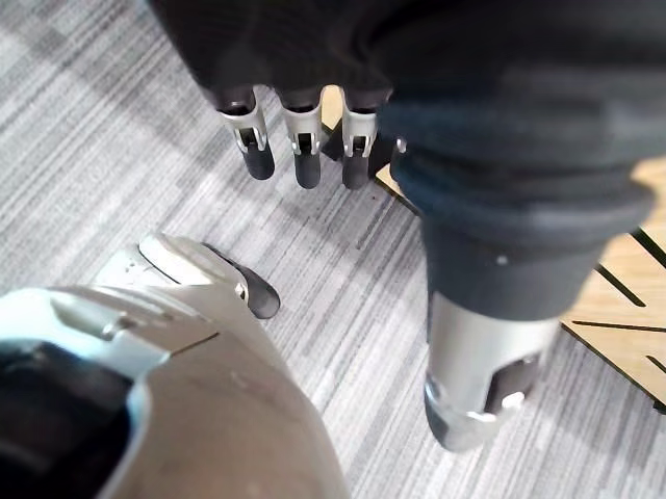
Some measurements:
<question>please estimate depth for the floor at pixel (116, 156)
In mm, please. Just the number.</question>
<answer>514</answer>
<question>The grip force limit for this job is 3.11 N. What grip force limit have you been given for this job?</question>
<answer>The grip force limit is 3.11 N.</answer>
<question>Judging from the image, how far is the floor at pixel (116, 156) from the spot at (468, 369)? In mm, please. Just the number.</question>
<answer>623</answer>
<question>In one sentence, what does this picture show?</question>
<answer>It shows a close-up of robotic fingers and a pale metallic robot part above a grey streaked floor, with a wood-coloured panel at the right.</answer>
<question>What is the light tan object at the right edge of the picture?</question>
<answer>A wood-coloured panel with dark slots or lines</answer>
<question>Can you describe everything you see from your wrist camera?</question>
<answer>Several metallic robot fingers with dark tips, part of a robotic hand, hang over a grey streaked surface. A rounded, pale metallic robot part fills the lower left. On the right, part of a light wooden-looking panel with dark lines or slots is visible.</answer>
